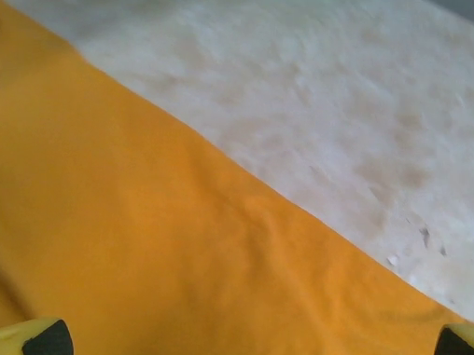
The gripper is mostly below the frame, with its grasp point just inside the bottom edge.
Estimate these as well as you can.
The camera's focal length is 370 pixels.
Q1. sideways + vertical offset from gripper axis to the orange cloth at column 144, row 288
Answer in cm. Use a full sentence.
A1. The alignment correction needed for the orange cloth at column 144, row 288 in gripper coordinates is 5.6cm left and 5.0cm down.

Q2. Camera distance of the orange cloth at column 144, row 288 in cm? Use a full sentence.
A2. The distance from the camera to the orange cloth at column 144, row 288 is 19.1cm.

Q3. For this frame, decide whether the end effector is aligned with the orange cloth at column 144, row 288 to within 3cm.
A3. No.

